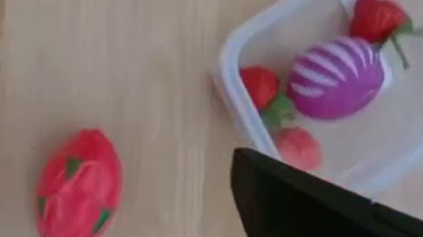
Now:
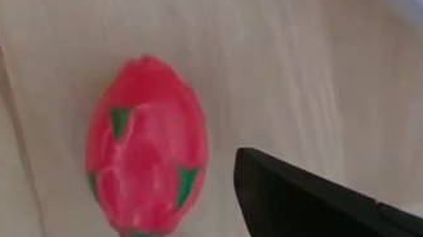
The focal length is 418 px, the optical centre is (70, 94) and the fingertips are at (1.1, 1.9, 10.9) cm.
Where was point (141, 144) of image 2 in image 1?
[82, 186]
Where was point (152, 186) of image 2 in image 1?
[79, 216]
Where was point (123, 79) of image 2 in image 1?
[79, 140]
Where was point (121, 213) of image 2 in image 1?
[52, 230]
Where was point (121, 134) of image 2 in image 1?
[71, 176]
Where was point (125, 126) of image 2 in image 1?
[75, 172]
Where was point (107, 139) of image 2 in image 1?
[60, 177]
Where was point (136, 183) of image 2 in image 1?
[69, 211]
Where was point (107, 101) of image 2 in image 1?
[66, 152]
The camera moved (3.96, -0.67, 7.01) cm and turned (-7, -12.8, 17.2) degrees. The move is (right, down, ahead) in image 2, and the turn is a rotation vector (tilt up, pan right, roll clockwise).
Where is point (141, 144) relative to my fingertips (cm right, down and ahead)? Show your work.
Match in image 1: (82, 186)
Lens distortion: small
Corrected for the turn = (82, 186) rotated by (7, 12.8, -17.2) degrees = (195, 115)
Shift in x = 195 - 141 = 54 px
Pixels from centre = 195 - 70 = 125 px
Depth = (focal length * move right - pixels from centre * move ahead) / shift = (418 * 3.96 - 125 * 7.01) / 54 = (1655.28 - 876.25) / 54 = 779.03 / 54 = 14.4 cm
Right of the camera = (x - centre x) * depth / focal length = (141 - 70) * 14.4 / 418 = 2.4 cm
Down from the camera = (y - centre y) * depth / focal length = (144 - 94) * 14.4 / 418 = 1.7 cm
Offset = (right, down, depth) - fingertips = (2.4, 1.7, 14.4) - (1.1, 1.9, 10.9) = (1.3, -0.2, 3.5) cm
If I closed now, would that point be between the fingertips? no
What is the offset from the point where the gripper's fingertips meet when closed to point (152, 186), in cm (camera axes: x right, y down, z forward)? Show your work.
Match in image 1: (79, 216)
Lens distortion: small
Corrected for the turn = (79, 216) rotated by (7, 12.8, -17.2) degrees = (201, 144)
Shift in x = 201 - 152 = 49 px
Pixels from centre = 201 - 70 = 131 px
Depth = (focal length * move right - pixels from centre * move ahead) / shift = (418 * 3.96 - 131 * 7.01) / 49 = (1655.28 - 918.31) / 49 = 736.97 / 49 = 15.0 cm
Right of the camera = (x - centre x) * depth / focal length = (152 - 70) * 15.0 / 418 = 2.9 cm
Down from the camera = (y - centre y) * depth / focal length = (186 - 94) * 15.0 / 418 = 3.3 cm
Offset = (right, down, depth) - fingertips = (2.9, 3.3, 15.0) - (1.1, 1.9, 10.9) = (1.8, 1.4, 4.1) cm
If I closed now, would that point be between the fingertips? no
